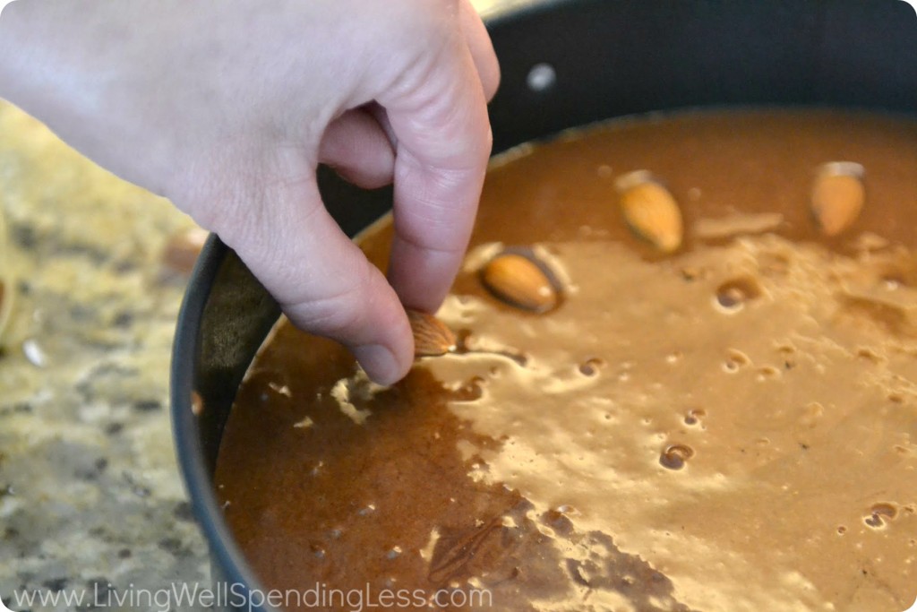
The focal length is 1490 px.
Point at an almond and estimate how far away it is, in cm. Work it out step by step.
Location: (650, 211)
Endpoints: (626, 175), (676, 249)
Apparent span = √((676 − 626)² + (249 − 175)²) = 89 px
True span ≈ 2.0 cm
Distance from the camera = focal length × true span / apparent span = 1490 × 2.0 / 89 = 33.5 cm
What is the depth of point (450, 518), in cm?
27.7
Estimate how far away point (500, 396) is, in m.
0.30
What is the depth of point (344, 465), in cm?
28.6
